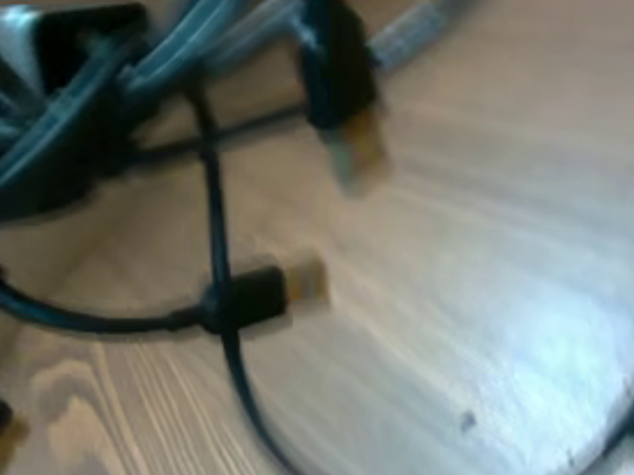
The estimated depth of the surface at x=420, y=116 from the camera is 65.3 centimeters.
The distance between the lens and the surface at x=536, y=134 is 55.4 centimeters.
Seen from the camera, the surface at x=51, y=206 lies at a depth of 15.2 centimeters.
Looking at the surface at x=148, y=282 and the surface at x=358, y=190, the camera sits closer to the surface at x=358, y=190.
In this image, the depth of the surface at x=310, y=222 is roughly 65.6 centimeters.
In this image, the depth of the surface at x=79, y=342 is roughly 78.1 centimeters.
